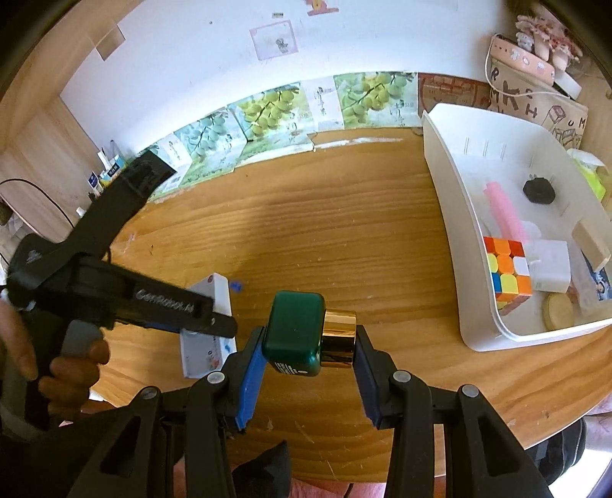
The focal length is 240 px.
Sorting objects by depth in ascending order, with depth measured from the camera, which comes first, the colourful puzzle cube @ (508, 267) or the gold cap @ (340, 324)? the gold cap
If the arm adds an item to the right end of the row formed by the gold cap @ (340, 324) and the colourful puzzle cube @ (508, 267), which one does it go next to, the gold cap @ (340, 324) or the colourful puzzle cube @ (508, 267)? the colourful puzzle cube
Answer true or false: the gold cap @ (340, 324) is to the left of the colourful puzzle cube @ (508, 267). true
